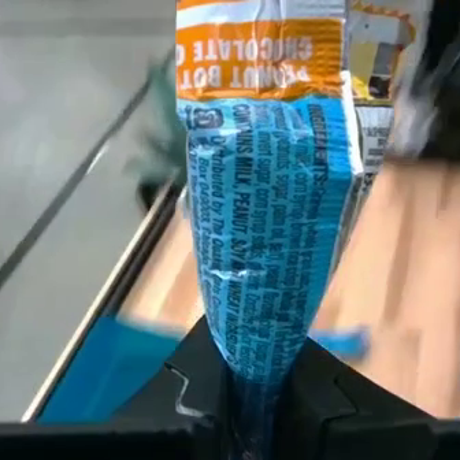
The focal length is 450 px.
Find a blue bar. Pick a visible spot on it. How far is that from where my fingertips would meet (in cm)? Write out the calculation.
Where the fingertips would meet: at (242, 327), depth ≈ 11.0 cm
Blue bar: at (264, 247), depth ≈ 6.5 cm
Ahead = object depth − fingertip depth = 6.5 − 11.0 = -4.5 cm
Right of the fingertips ≈ -0.1 cm
Down from the fingertips ≈ -2.0 cm
Total distance = √(ahead² + right² + down²) = √((-4.5)² + (-0.1)² + (-2.0)²) = 4.9 cm
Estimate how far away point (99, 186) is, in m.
2.12
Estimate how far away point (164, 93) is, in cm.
51.9
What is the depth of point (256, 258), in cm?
6.6
